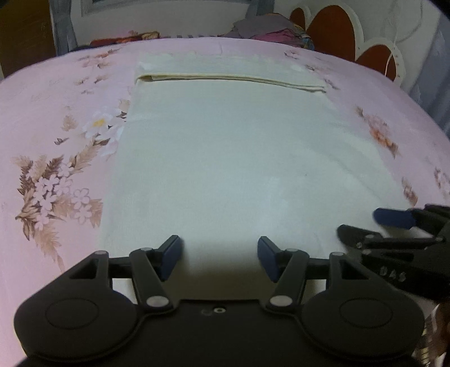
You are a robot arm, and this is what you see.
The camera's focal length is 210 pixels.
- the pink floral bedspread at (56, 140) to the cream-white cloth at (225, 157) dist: 22.6 centimetres.
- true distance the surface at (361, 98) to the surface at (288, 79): 22.4 centimetres.
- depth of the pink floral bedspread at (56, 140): 21.0 centimetres.
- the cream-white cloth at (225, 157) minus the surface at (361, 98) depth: -19.5 centimetres.
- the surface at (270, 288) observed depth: 13.8 centimetres.
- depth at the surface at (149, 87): 29.8 centimetres.
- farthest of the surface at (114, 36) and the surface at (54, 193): The surface at (114, 36).
